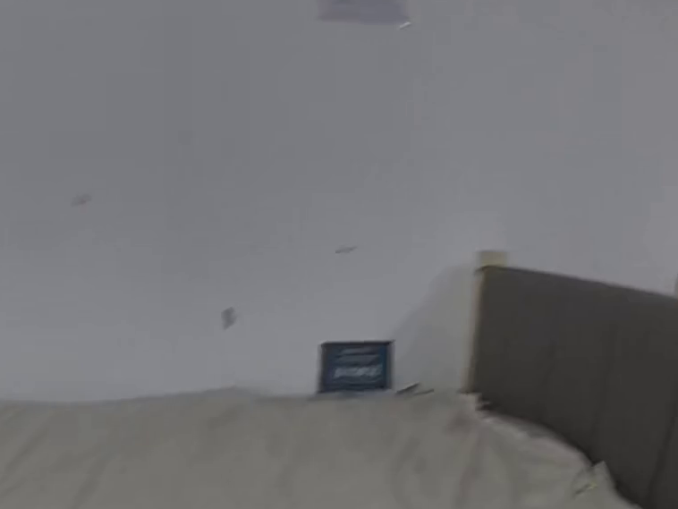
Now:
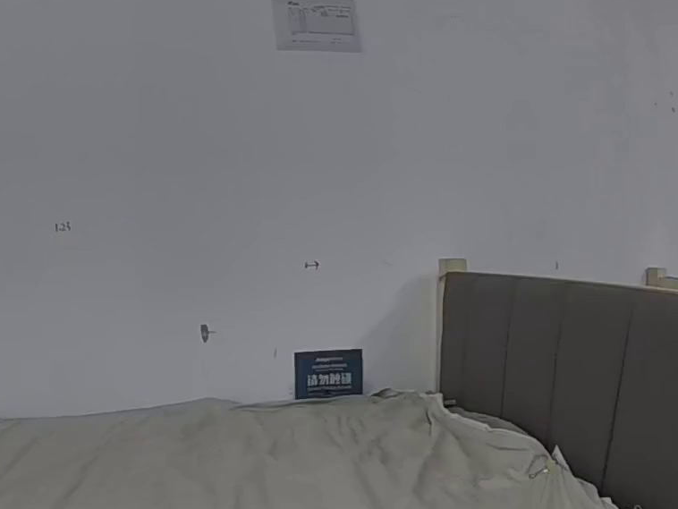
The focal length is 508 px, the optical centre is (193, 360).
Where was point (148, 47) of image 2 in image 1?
[176, 14]
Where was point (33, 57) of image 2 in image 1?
[53, 21]
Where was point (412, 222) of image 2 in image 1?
[449, 211]
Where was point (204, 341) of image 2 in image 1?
[225, 326]
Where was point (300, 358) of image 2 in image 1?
[328, 348]
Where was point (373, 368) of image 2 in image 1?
[403, 361]
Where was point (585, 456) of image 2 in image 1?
[631, 476]
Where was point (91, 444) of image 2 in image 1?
[106, 435]
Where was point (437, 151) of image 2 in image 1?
[478, 138]
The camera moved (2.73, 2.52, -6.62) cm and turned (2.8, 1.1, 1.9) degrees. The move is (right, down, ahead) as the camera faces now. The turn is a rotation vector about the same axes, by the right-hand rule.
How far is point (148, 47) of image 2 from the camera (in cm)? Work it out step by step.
Same point in image 1: (176, 14)
Lens distortion: too large to triangulate
Depth: about 112.3 cm
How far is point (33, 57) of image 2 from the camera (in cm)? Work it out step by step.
Same point in image 1: (53, 21)
Lens distortion: too large to triangulate
Depth: about 113.0 cm
